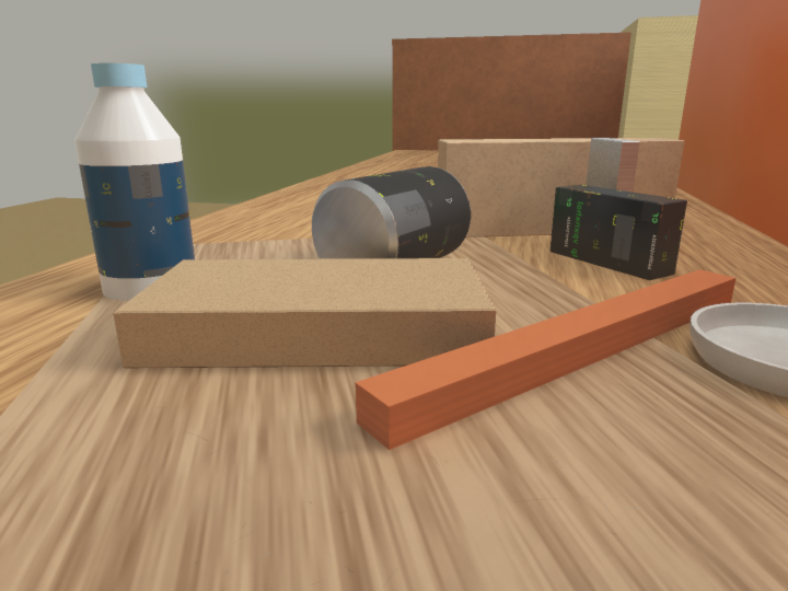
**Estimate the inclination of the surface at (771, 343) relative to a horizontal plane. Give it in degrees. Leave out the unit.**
0

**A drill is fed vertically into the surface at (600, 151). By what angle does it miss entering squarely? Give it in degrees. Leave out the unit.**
90

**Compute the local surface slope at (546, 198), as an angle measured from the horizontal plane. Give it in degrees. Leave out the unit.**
90

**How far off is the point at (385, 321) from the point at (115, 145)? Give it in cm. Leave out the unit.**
20.3

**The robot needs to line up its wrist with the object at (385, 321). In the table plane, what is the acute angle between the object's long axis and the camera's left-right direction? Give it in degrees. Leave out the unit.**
1

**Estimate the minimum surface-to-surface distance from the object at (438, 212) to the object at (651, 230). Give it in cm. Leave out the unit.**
8.2

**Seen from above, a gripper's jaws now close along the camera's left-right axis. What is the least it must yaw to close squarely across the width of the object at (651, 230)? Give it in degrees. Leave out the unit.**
31

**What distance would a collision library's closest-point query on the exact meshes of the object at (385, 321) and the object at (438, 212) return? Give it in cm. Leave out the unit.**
0.9

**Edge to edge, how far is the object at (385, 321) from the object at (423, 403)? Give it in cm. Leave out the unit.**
0.4

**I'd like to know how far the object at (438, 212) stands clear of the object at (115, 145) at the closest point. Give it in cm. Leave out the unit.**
8.2

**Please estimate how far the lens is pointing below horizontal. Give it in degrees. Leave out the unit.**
19

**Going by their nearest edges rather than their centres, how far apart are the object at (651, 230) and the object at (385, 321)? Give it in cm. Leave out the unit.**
14.2

